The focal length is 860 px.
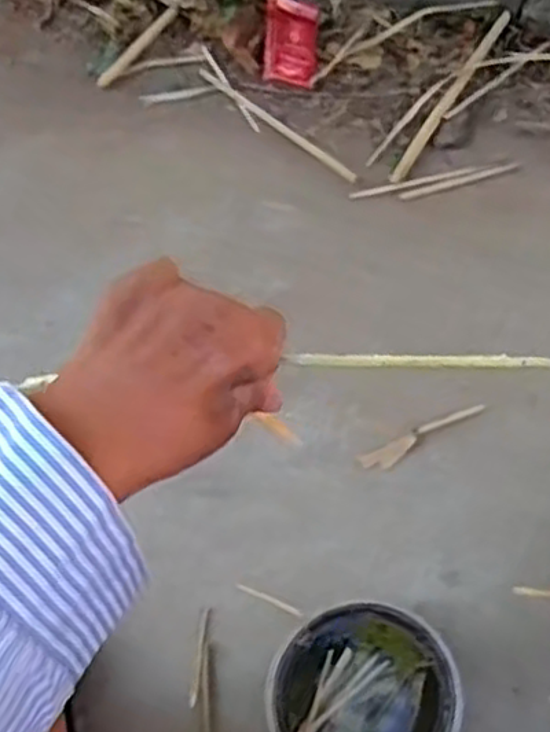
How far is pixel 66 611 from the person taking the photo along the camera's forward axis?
339 millimetres

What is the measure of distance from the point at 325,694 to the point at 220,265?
0.45 metres

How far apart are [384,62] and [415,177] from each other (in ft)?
0.47

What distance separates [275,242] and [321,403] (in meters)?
0.18

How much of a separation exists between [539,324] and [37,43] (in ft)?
2.20

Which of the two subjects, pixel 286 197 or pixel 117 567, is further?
pixel 286 197

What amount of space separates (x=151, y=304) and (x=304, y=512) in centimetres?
50.1

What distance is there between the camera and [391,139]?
0.99 metres

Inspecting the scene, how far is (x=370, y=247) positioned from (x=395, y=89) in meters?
0.20

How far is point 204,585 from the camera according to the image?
81.9 centimetres

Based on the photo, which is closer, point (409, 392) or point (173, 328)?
point (173, 328)

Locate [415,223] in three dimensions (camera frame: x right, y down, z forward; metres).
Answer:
(0.155, -0.156, 0.944)

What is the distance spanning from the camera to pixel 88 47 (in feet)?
3.46

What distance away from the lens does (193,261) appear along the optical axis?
934 millimetres

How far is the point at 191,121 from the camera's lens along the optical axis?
100.3cm

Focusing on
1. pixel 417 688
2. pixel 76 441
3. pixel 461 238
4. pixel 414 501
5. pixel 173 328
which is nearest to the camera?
pixel 76 441

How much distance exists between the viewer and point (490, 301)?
902 millimetres

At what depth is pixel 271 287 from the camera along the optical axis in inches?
36.42

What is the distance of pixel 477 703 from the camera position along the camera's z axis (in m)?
0.76

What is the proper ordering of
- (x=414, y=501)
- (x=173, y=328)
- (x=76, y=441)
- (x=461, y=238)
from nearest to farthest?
1. (x=76, y=441)
2. (x=173, y=328)
3. (x=414, y=501)
4. (x=461, y=238)

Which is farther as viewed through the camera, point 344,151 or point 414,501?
point 344,151

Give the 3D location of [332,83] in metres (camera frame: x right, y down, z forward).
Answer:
(0.068, -0.325, 1.014)

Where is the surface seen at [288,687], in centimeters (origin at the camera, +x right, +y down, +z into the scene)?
(1.2, 28.8, 75.2)
